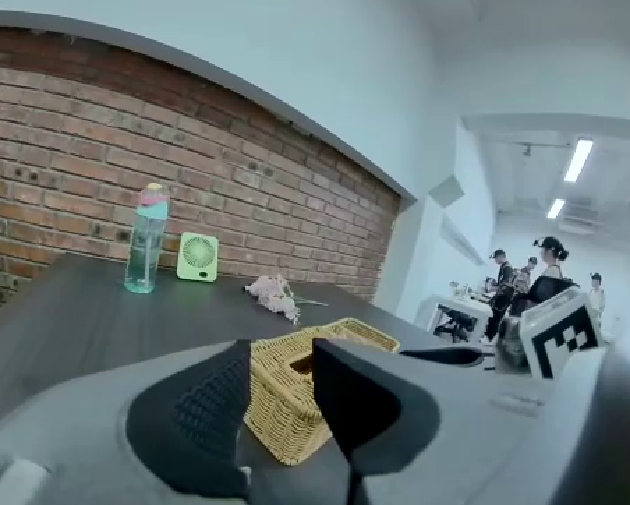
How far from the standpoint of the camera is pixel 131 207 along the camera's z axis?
515mm

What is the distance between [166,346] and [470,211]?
344.6 centimetres

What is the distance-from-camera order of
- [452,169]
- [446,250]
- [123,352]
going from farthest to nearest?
[446,250], [452,169], [123,352]

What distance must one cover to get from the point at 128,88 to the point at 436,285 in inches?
118.10

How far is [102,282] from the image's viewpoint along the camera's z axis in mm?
375

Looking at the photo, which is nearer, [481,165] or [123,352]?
[123,352]

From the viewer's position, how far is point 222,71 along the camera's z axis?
1.567 ft

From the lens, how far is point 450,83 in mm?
1294

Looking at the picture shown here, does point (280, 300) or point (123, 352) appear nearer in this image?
point (123, 352)

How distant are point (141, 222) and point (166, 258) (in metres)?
0.279

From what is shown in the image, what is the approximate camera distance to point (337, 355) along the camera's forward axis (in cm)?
9.7

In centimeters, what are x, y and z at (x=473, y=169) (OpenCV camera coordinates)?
(222.1, -109.8, 247.6)

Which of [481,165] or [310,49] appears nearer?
[310,49]

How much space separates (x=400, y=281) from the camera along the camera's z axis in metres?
1.444

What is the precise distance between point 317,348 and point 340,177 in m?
1.066

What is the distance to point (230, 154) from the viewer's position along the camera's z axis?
0.683 m

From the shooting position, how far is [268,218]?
0.856 meters

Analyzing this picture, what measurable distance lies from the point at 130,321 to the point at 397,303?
4.842ft

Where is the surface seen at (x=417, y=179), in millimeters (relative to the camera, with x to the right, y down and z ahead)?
(709, -488, 1336)

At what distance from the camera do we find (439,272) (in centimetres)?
236.8

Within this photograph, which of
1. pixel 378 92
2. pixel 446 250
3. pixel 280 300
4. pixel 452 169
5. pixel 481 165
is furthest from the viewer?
pixel 481 165

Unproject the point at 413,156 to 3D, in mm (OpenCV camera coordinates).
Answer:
(656, -613, 1253)

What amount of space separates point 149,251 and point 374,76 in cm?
126.3
